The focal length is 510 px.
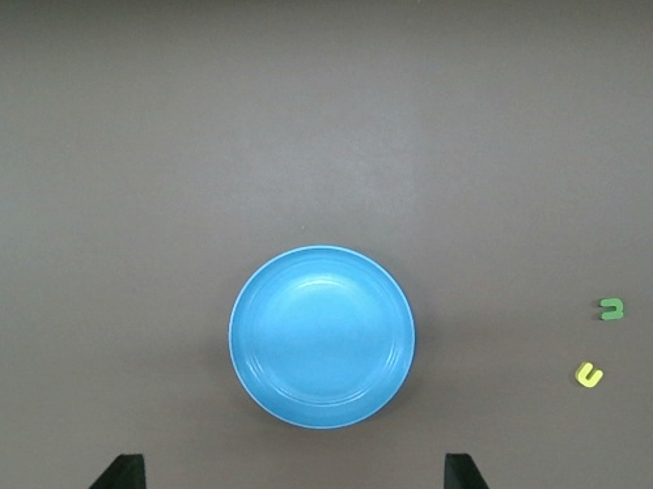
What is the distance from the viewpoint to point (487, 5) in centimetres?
55.4

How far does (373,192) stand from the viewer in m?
0.56

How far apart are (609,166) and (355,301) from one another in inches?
12.29

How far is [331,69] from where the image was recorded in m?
0.56

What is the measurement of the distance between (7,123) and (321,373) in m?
0.44

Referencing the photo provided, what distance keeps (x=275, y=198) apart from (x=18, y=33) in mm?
333

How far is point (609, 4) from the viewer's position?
0.55m

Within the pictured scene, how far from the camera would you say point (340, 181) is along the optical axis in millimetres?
558

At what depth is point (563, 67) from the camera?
55.2cm

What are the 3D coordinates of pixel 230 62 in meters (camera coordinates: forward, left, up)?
(0.560, 0.103, 0.197)

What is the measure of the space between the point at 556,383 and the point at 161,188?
488 millimetres

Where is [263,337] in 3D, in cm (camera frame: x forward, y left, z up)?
(55.4, 6.9, -10.3)

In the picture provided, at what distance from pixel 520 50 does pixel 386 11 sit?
5.88 inches

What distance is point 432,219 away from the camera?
0.56 m

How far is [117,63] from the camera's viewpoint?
0.56 m

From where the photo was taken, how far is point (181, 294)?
0.56 m

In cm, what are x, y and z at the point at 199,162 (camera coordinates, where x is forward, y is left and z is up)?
(56.0, 13.9, 8.9)

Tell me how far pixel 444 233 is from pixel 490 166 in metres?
0.09
